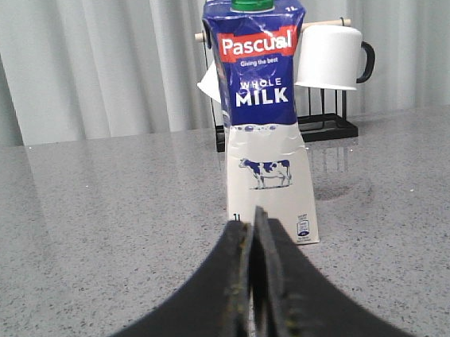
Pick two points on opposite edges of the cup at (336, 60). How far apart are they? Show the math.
Actual span ≈ 8.2 cm
Edges: (333, 88), (340, 26)
Apparent span = sqrt((340 - 333)^2 + (88 - 26)^2) = 62 px
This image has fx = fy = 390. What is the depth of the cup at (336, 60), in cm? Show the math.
Depth = focal length * actual span / apparent span = 390 * 8.2 / 62 = 51.6 cm
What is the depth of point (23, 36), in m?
0.677
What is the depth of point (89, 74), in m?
0.716
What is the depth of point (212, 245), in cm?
33.9
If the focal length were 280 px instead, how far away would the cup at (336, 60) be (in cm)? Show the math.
Depth = focal length * actual span / apparent span = 280 * 8.2 / 62 = 37.0 cm
